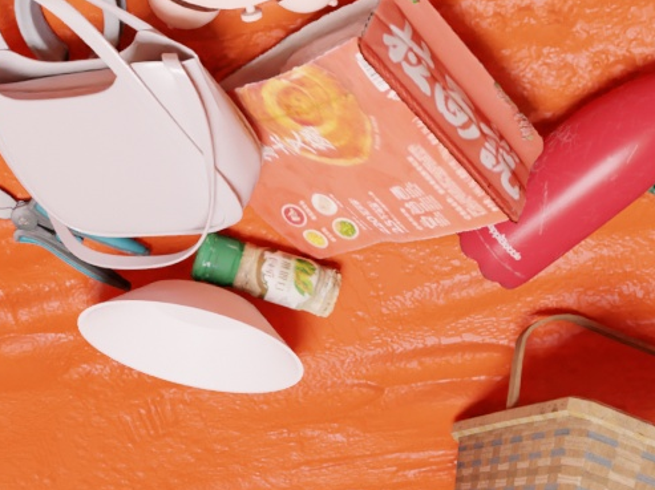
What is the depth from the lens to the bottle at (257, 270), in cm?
92.3
